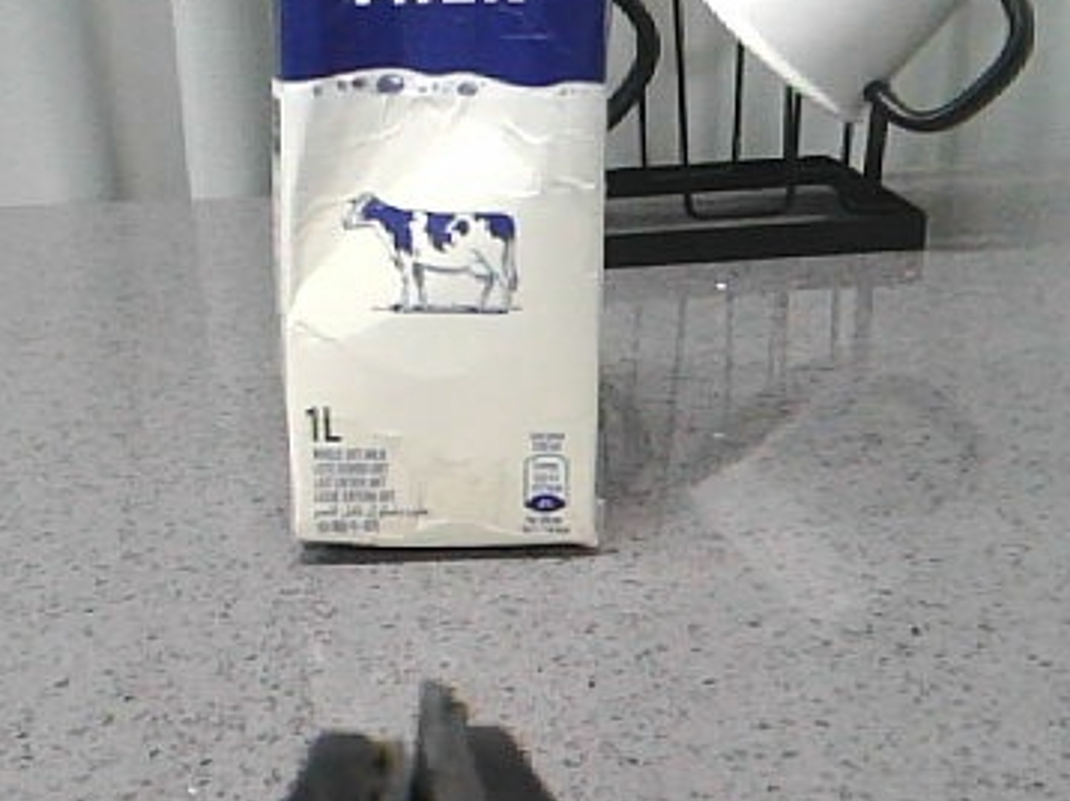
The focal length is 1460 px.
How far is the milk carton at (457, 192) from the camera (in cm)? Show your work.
Real size ≈ 7.2 cm
Edge pixels: (276, 192), (602, 192)
Size in pixels = 602 - 276 = 326 px
Depth = focal length · real size / size in pixels = 1460 · 7.2 / 326 = 32.2 cm
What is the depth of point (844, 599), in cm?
33.1
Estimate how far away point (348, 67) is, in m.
0.32
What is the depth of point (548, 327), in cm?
33.2
